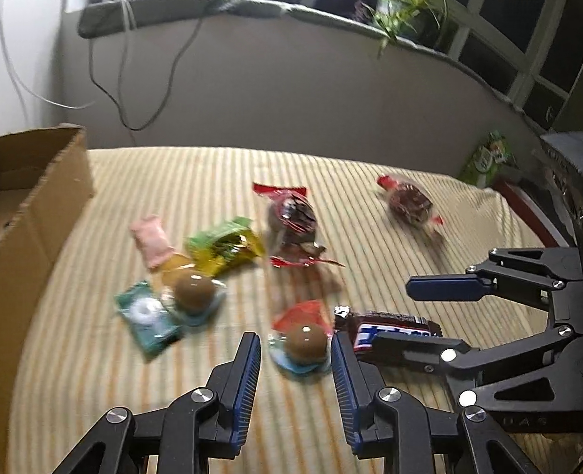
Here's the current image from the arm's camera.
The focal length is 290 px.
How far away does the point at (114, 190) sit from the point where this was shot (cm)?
22.7 cm
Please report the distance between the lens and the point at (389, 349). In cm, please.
14.0 cm
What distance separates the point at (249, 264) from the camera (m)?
0.202 m
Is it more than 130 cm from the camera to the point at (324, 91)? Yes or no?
no
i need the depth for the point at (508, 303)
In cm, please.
23.2 cm
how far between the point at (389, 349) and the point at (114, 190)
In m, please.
0.255 m
